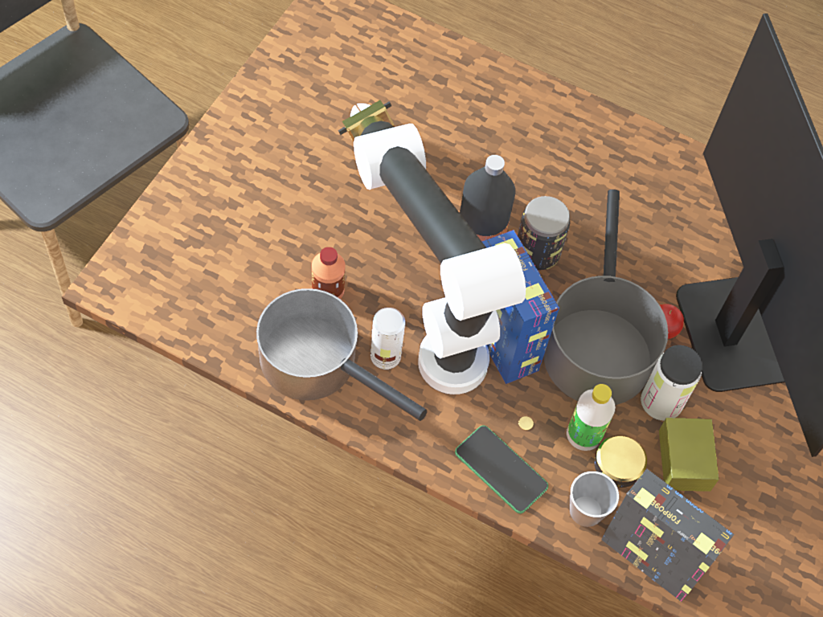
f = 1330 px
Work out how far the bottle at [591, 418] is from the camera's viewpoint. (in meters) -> Around 2.17 meters.
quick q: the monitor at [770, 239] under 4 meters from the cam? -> Yes.
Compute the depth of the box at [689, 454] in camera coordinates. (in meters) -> Around 2.22 meters.
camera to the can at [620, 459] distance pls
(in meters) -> Around 2.23 meters.
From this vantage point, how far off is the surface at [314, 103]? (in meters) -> Around 2.60 meters.
